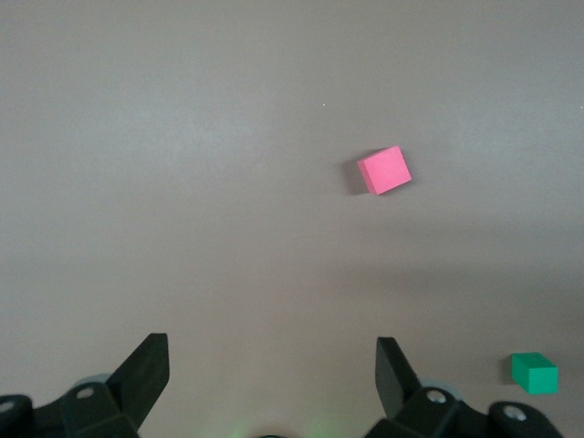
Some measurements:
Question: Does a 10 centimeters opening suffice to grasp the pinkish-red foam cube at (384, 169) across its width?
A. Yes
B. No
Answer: A. Yes

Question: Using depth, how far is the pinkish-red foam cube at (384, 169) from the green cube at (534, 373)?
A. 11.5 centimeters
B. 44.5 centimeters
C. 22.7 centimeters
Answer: B. 44.5 centimeters

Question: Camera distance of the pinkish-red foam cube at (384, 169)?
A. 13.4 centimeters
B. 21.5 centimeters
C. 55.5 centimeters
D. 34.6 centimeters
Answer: C. 55.5 centimeters

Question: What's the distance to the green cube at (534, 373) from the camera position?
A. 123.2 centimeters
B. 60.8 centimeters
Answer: B. 60.8 centimeters

